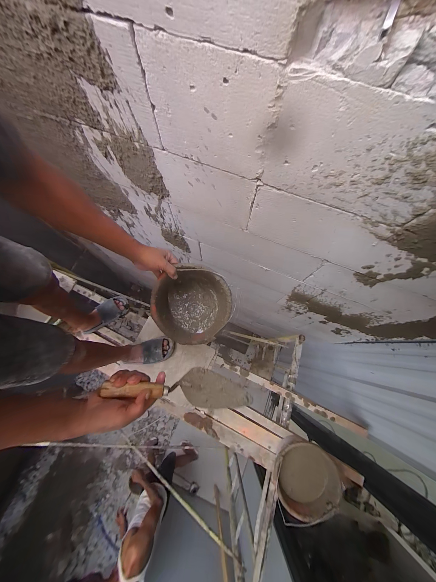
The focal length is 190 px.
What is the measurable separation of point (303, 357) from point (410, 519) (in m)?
1.12

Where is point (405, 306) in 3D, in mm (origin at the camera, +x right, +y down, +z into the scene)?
(690, 57, 686)

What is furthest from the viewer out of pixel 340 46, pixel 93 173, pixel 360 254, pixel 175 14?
pixel 93 173

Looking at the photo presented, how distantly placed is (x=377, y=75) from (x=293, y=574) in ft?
8.46

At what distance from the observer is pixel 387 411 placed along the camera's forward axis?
904mm

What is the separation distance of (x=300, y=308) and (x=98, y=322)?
3.789 feet

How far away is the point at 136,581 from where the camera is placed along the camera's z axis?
3.659 feet

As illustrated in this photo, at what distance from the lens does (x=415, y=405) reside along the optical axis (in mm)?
800

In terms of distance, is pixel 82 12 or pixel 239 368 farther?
pixel 239 368

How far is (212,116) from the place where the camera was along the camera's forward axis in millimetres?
368

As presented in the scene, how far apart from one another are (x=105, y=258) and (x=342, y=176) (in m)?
2.22

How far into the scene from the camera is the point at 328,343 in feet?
5.21

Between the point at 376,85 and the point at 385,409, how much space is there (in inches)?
49.35

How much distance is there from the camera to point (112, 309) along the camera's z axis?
1049mm

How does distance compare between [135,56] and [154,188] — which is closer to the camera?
[135,56]

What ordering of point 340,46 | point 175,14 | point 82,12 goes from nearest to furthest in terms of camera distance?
point 340,46 < point 175,14 < point 82,12

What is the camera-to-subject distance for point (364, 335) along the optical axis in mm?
1114

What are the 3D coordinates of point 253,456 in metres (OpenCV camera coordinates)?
(0.166, 0.777, 0.878)

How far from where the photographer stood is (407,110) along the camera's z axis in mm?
265

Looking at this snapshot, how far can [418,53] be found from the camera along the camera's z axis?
9.10 inches

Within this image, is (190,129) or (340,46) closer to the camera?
(340,46)

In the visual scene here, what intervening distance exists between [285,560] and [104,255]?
306.9 centimetres

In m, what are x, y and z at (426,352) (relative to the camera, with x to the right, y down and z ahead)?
(0.950, 0.281, 0.848)
